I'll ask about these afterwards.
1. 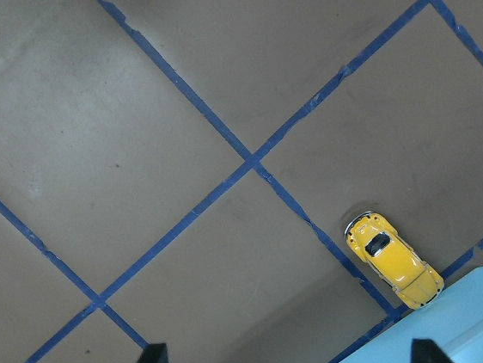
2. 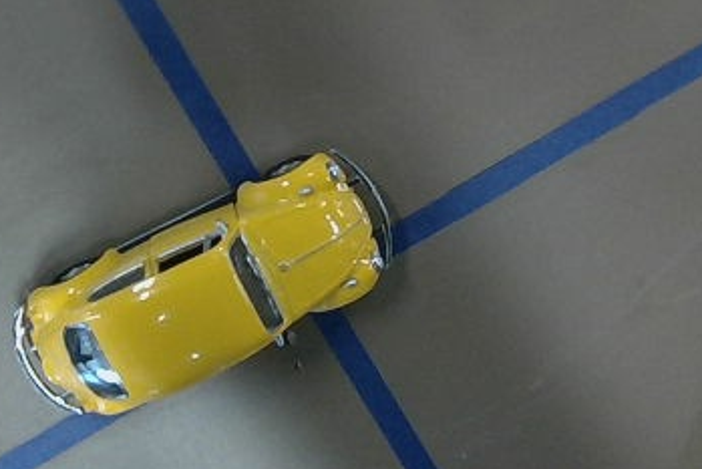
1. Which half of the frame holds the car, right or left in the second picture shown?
Left
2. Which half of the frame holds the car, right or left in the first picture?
Right
